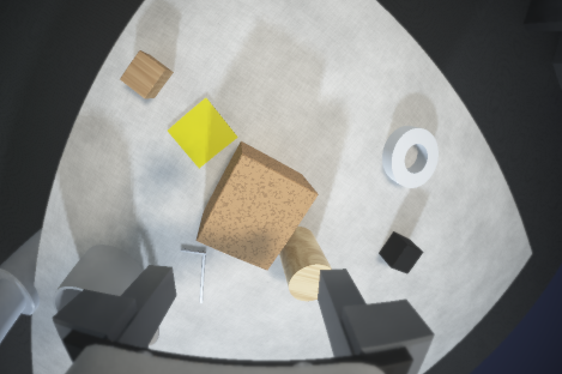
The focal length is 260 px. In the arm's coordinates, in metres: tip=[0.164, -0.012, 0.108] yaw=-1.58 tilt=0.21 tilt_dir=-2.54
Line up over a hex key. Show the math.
Hex key: at (203, 269)
Going straight down, the gripper lands at: (240, 199)
Gap right in the picture: about -0.045 m
Gap up in the picture: about -0.102 m
Picture right, in the arm's axes = (cos(yaw), sin(yaw)) = (cos(-1.58), sin(-1.58)) = (-0.009, -1.000)
Picture up, in the arm's axes = (-sin(yaw), cos(yaw)) = (1.000, -0.009)
Move = gap right * picture right + gap up * picture up = -0.045 * (-0.009, -1.000) + (-0.102) * (1.000, -0.009) = (-0.102, 0.046) m
New position = tip + move = (0.164, -0.012) + (-0.102, 0.046) = (0.062, 0.034) m
Distance to move = sqrt((-0.102)^2 + 0.046^2) = 0.112 m
Lined up before the move (within 0.02 m)? 0.112 >= 0.02, so no
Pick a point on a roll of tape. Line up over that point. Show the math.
Roll of tape: at (422, 160)
Going straight down, the gripper lands at: (240, 199)
Gap right in the picture: about 0.196 m
Gap up in the picture: about 0.018 m
Picture right, in the arm's axes = (cos(yaw), sin(yaw)) = (cos(-1.58), sin(-1.58)) = (-0.009, -1.000)
Picture up, in the arm's axes = (-sin(yaw), cos(yaw)) = (1.000, -0.009)
Move = gap right * picture right + gap up * picture up = 0.196 * (-0.009, -1.000) + 0.018 * (1.000, -0.009) = (0.016, -0.196) m
New position = tip + move = (0.164, -0.012) + (0.016, -0.196) = (0.180, -0.208) m
Distance to move = sqrt(0.016^2 + (-0.196)^2) = 0.197 m
Lined up before the move (within 0.02 m)? 0.197 >= 0.02, so no
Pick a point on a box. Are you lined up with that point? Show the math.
Box: at (255, 207)
Going straight down, the gripper lands at: (240, 199)
Gap right in the picture: about 0.011 m
Gap up in the picture: about -0.008 m
Picture right, in the arm's axes = (cos(yaw), sin(yaw)) = (cos(-1.58), sin(-1.58)) = (-0.009, -1.000)
Picture up, in the arm's axes = (-sin(yaw), cos(yaw)) = (1.000, -0.009)
Move = gap right * picture right + gap up * picture up = 0.011 * (-0.009, -1.000) + (-0.008) * (1.000, -0.009) = (-0.008, -0.011) m
New position = tip + move = (0.164, -0.012) + (-0.008, -0.011) = (0.156, -0.023) m
Distance to move = sqrt((-0.008)^2 + (-0.011)^2) = 0.014 m
Lined up (within 0.02 m)? 0.014 < 0.02, so yes
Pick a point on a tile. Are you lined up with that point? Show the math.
Tile: at (203, 133)
Going straight down, the gripper lands at: (240, 199)
Gap right in the picture: about -0.031 m
Gap up in the picture: about 0.043 m
Picture right, in the arm's axes = (cos(yaw), sin(yaw)) = (cos(-1.58), sin(-1.58)) = (-0.009, -1.000)
Picture up, in the arm's axes = (-sin(yaw), cos(yaw)) = (1.000, -0.009)
Move = gap right * picture right + gap up * picture up = -0.031 * (-0.009, -1.000) + 0.043 * (1.000, -0.009) = (0.043, 0.031) m
New position = tip + move = (0.164, -0.012) + (0.043, 0.031) = (0.207, 0.019) m
Distance to move = sqrt(0.043^2 + 0.031^2) = 0.053 m
Lined up (within 0.02 m)? 0.053 >= 0.02, so no
